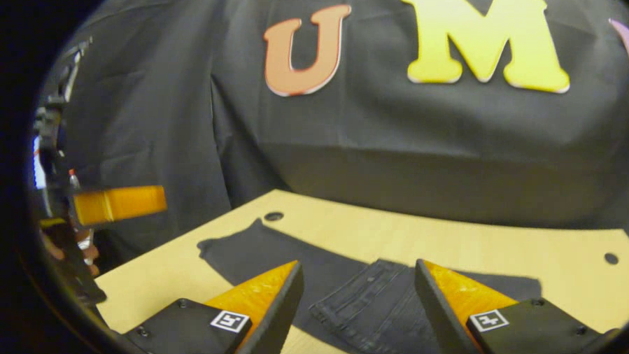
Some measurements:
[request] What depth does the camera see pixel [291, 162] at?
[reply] Close to 29.6 in.
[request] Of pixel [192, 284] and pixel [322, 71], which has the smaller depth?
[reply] Pixel [192, 284], it seems.
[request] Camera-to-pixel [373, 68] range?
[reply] About 19.6 in.
